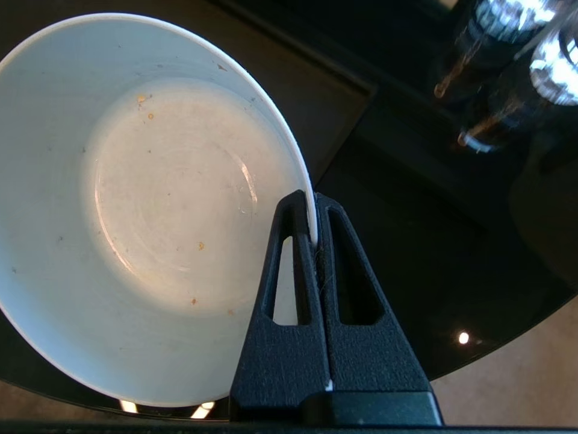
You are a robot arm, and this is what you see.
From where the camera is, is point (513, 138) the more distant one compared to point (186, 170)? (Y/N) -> Y
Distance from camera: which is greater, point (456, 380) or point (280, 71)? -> Point (456, 380)
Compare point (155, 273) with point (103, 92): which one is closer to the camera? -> Point (103, 92)
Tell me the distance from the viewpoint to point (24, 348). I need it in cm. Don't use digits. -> Thirty-one centimetres
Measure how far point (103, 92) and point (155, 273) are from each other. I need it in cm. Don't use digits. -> Eight centimetres
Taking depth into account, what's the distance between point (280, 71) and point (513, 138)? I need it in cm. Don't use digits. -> Twenty-one centimetres
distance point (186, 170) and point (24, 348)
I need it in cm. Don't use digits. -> Twenty-six centimetres
